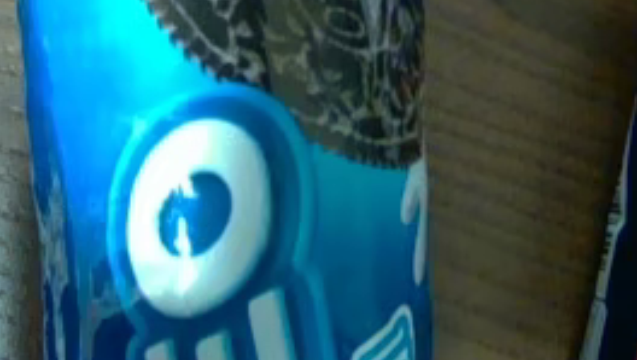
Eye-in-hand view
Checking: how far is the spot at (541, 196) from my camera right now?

About 11.8 centimetres from the camera.

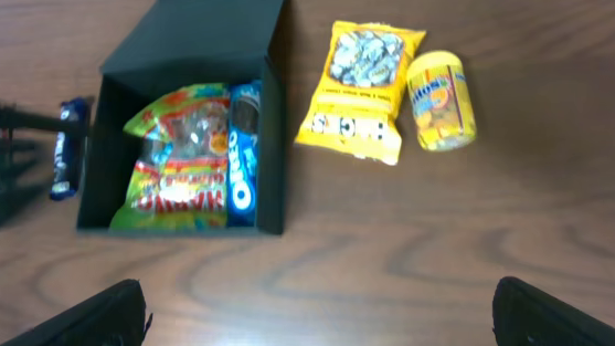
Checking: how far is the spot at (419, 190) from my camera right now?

About 38.2 centimetres from the camera.

